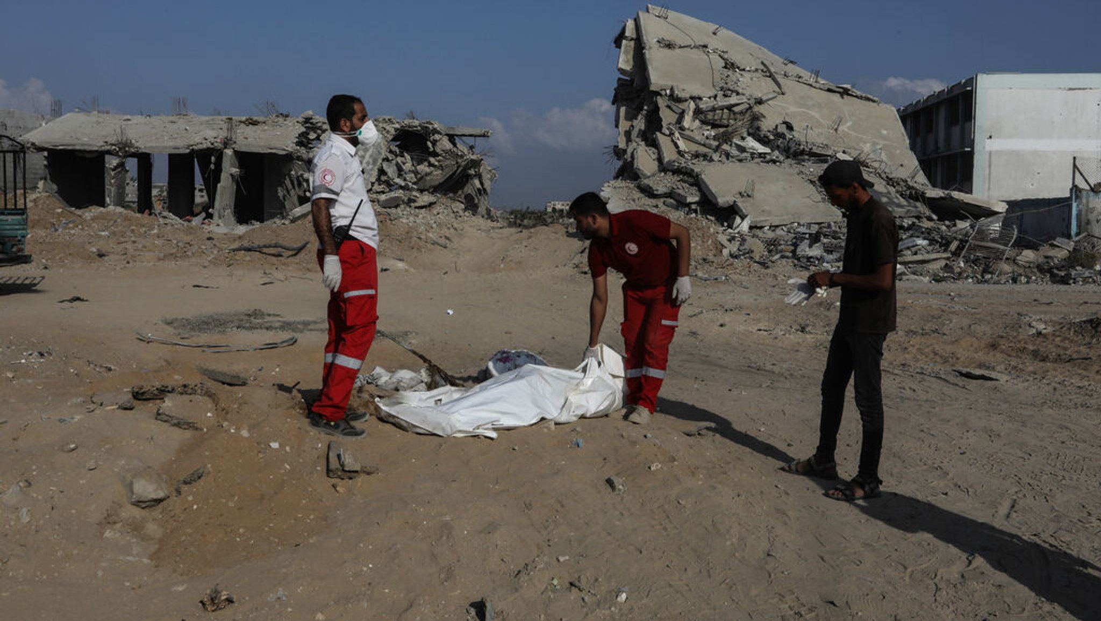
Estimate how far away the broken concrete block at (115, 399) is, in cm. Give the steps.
Opposite edges: (90, 400), (134, 400)
Physical size ~ 22.9 cm
Size in the image = 134 - 90 = 44 px
Focal length ~ 840 px
Depth = focal length * physical size / size in the image = 840 * 22.9 / 44 = 437.2 cm
